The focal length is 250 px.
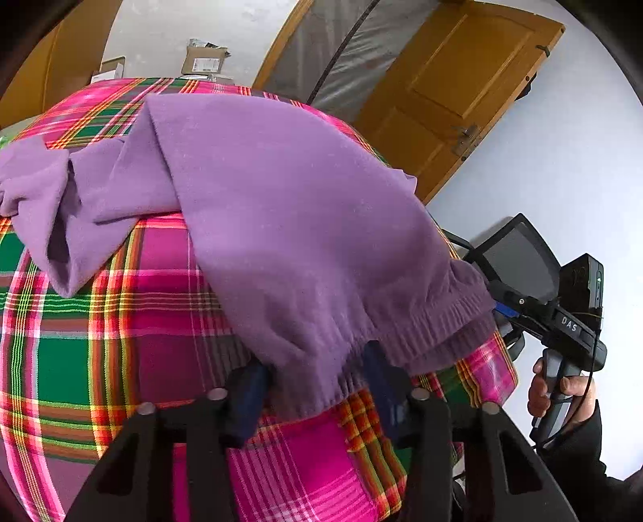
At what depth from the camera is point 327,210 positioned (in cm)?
13.6

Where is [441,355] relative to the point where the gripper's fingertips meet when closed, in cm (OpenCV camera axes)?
(7.6, 1.1, 0.3)

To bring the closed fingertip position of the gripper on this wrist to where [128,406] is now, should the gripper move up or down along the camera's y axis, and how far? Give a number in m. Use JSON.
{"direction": "down", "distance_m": 0.023}

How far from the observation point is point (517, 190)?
0.824 m

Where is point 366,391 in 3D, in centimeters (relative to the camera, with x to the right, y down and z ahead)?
(2.8, 6.6, 13.4)

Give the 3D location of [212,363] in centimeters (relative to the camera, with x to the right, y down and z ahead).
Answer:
(-5.2, 4.1, 10.8)

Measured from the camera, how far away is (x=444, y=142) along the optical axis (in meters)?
0.911

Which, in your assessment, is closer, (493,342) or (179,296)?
(179,296)

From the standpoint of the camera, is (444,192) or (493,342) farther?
(444,192)

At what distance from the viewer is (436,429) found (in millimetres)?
55

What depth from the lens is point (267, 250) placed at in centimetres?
12.9

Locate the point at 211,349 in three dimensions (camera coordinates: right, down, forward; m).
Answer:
(-0.054, 0.034, 0.112)

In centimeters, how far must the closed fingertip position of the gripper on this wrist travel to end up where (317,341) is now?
1.8

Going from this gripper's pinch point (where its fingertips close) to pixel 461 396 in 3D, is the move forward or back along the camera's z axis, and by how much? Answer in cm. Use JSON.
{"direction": "forward", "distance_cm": 4.8}

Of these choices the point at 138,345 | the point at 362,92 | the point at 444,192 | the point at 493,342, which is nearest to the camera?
the point at 138,345

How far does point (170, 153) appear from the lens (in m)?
0.120

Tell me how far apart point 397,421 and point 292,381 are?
0.184 ft

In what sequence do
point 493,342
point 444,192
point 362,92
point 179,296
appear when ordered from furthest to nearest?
point 362,92 > point 444,192 > point 493,342 > point 179,296

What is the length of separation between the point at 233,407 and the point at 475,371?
0.794 feet

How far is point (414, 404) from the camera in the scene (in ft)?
0.225

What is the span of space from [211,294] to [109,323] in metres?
0.061

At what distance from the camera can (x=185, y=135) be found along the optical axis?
0.394 ft

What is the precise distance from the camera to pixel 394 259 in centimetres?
13.8

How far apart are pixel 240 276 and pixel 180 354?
0.050 meters

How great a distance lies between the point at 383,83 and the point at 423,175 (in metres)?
0.887

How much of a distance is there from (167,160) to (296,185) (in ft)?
0.286

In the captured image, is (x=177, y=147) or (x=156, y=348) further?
(x=177, y=147)
